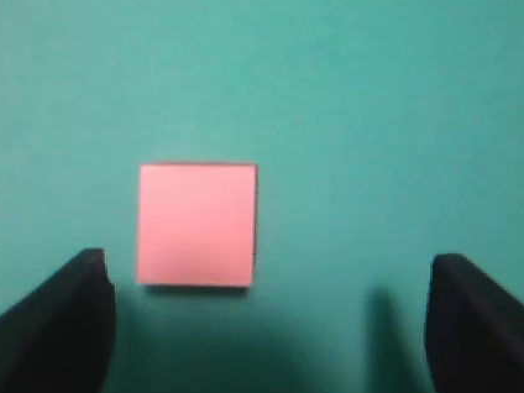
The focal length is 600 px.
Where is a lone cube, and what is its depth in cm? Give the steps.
Pixel: (199, 225)
Edge pixels: (195, 286), (199, 162)
Size in pixels = √((199 - 195)² + (286 - 162)²) = 124 px
Physical size ≈ 3.2 cm
Distance = focal length · physical size / size in pixels = 600 · 3.2 / 124 = 15.5 cm
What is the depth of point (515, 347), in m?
0.086
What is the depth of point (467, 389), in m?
0.102
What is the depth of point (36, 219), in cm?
18.7
